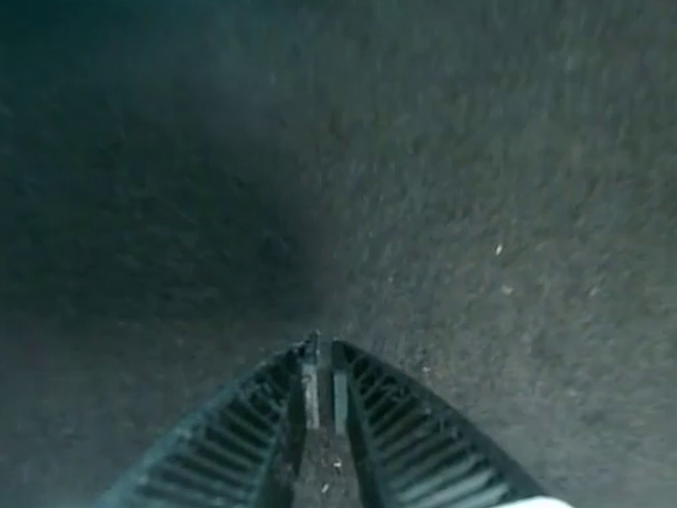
From where the picture was taken, the spot at [270, 122] is about 14cm away.
The direct distance between the spot at [270, 122] and the spot at [169, 131] works out to 2cm.
From where the picture was taken, the spot at [137, 215] is about 14cm away.
The camera sees the spot at [413, 435] at a depth of 10cm.
Seen from the camera, the spot at [640, 328] lies at a depth of 14cm.
The image puts the spot at [154, 226] at a depth of 14cm.
